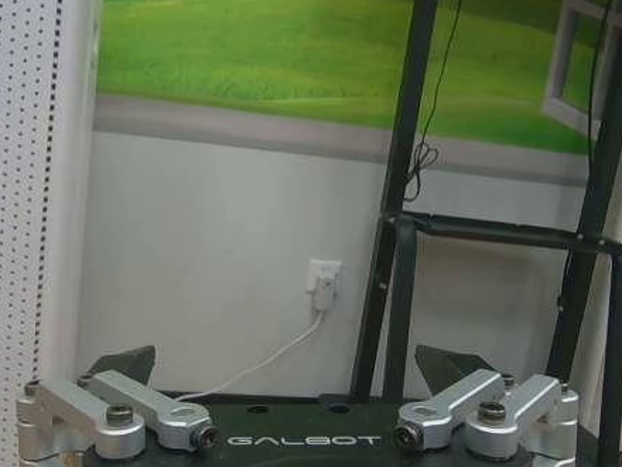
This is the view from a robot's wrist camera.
(1) Tell me if the wall socket at (x=325, y=282) is beyond 0.58 m from the camera. Return a boolean.
Solution: True
(2) Range to pixel (x=303, y=181)? (in m)
Solution: 1.36
(3) Work out how far pixel (x=513, y=130) is from the camera's viewpoint. (in m)
Solution: 1.47
(4) Find the depth of pixel (x=16, y=286). (in m)
Solution: 0.74
(5) Depth of pixel (x=358, y=285) from the viewer? (in m)
Solution: 1.45
(6) How far away does pixel (x=144, y=104) sit from the point where this was shot? (in m)
Solution: 1.24
